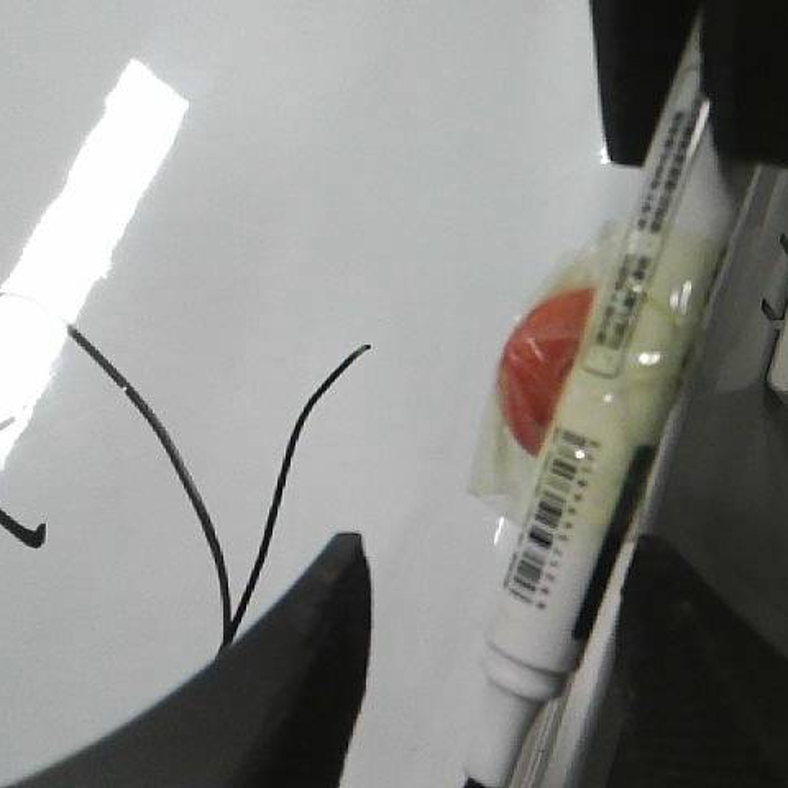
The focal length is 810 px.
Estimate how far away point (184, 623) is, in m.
0.200
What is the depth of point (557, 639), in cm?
10.7
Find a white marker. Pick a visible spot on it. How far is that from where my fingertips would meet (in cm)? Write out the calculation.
Where the fingertips would meet: at (493, 591), depth: about 11.6 cm
White marker: at (624, 381), depth: about 10.6 cm
Forward = object depth - fingertip depth = 10.6 - 11.6 = -1.0 cm
Right of the fingertips: about 1.7 cm
Down from the fingertips: about -3.0 cm
Total distance = sqrt(forward^2 + right^2 + down^2) = sqrt((-1.0)^2 + 1.7^2 + (-3.0)^2) = 3.6 cm
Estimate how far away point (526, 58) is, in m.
0.272
